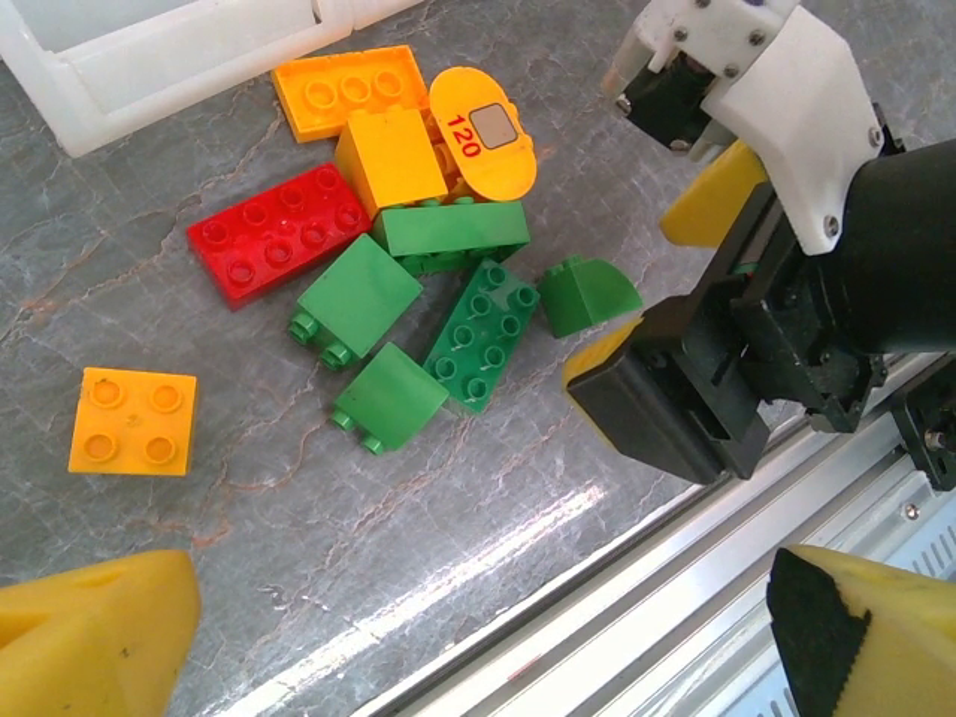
<question>To push the orange square off the farther of the photo's left and right edges, which side of it do I poke, left or right?</question>
<answer>Left</answer>
<question>Starting at the red brick located at (x=280, y=230) in the picture, which direction, left or right, leads horizontally to the orange square?</question>
<answer>Left</answer>
<question>With x increasing rightward, is the step dx from the red brick located at (x=280, y=230) to the image centre positive?</question>
<answer>Yes</answer>
